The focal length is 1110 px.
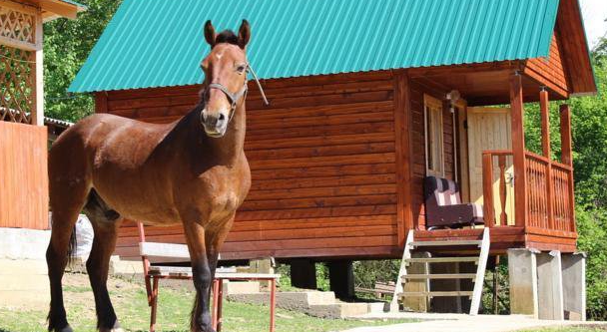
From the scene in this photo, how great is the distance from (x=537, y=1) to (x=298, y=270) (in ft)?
20.5

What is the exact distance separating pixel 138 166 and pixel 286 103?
10.1 m

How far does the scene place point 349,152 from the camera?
18301 millimetres

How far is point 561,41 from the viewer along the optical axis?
810 inches

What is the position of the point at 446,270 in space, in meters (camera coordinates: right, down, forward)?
(2.68, 1.96, 20.89)

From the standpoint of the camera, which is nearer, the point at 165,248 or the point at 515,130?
the point at 165,248

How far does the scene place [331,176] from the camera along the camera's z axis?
18429 millimetres

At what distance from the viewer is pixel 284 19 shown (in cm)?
1964

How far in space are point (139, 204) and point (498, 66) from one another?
31.5ft

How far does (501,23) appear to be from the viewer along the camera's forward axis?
17.6m

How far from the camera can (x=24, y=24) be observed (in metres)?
15.1

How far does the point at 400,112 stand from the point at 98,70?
566 cm

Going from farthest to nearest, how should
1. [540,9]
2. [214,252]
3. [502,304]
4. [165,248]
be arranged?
[502,304] → [540,9] → [165,248] → [214,252]

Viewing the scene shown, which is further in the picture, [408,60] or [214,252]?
[408,60]

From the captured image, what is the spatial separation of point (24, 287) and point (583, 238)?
23693mm

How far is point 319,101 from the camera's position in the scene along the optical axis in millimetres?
18663

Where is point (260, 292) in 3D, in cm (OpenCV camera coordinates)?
(-65, 190, 1672)

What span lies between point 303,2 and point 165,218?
1155cm

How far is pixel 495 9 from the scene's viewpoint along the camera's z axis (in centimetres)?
1803

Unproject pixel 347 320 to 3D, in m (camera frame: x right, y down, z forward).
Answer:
(0.61, 2.12, 15.27)

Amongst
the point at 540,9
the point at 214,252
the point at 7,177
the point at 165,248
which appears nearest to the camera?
the point at 214,252

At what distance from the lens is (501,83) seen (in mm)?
19823

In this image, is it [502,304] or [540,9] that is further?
[502,304]
